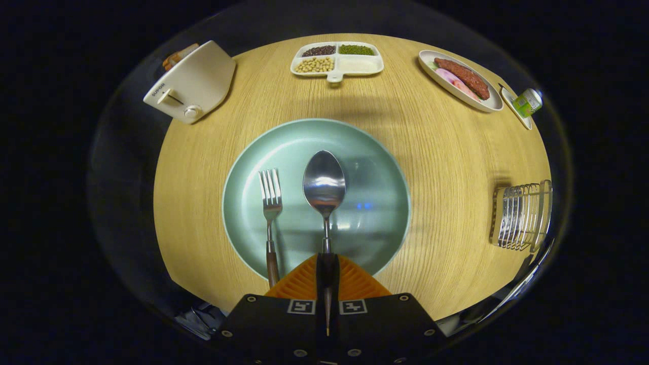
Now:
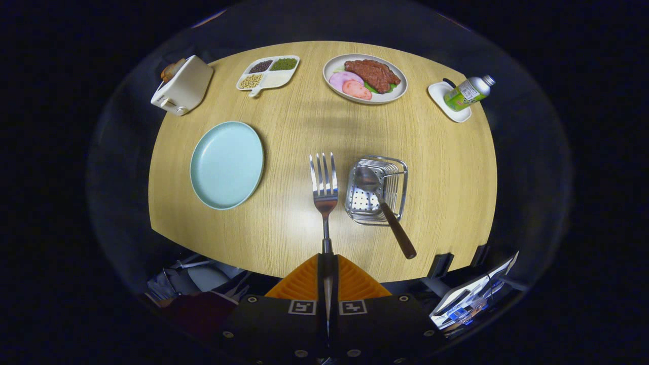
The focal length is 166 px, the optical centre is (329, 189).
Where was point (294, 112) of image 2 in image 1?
[414, 113]
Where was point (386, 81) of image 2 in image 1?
[483, 87]
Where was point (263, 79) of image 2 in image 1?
[337, 64]
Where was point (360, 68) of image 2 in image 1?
[454, 68]
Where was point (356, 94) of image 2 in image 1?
[470, 98]
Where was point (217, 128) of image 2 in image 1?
[277, 133]
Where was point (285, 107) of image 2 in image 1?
[396, 104]
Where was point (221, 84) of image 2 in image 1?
[255, 75]
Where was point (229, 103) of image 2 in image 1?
[282, 95]
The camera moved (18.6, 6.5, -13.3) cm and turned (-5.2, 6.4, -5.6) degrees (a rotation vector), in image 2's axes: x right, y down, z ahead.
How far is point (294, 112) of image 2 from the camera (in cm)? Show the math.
Match in image 1: (414, 113)
Lens distortion: too large to triangulate
Depth by eye ≈ 32.3 cm
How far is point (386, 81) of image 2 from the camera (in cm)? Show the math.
Match in image 1: (483, 87)
Lens distortion: too large to triangulate
Depth by eye ≈ 29.1 cm
